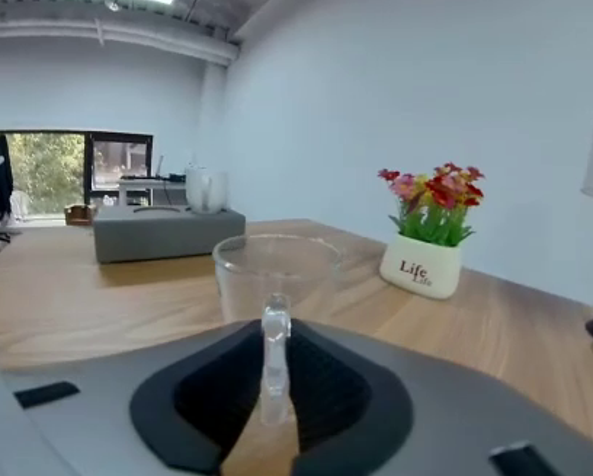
Is it more than 4 meters from the camera to the spot at [127, 149]?
a: Yes b: No
b: No
the spot at [332, 194] further from lens than the spot at [108, 232]
a: Yes b: No
a: Yes
checking depth order, the spot at [82, 121] or the spot at [430, 95] nearer the camera?
a: the spot at [82, 121] b: the spot at [430, 95]
b: the spot at [430, 95]
Depth to the spot at [220, 316], please.
a: 0.09 meters b: 0.14 meters c: 0.21 meters
c: 0.21 meters
What depth does the camera see the spot at [243, 83] at?
a: 1.02 meters b: 2.00 meters
b: 2.00 meters
Next, the distance between the spot at [332, 194] and the spot at [108, 232].
a: 0.80 meters b: 1.17 meters c: 0.37 meters d: 0.55 meters
b: 1.17 meters
Measure the spot at [243, 83] to the spot at [82, 121], straight line.
a: 2.18 meters b: 3.52 meters
a: 2.18 meters
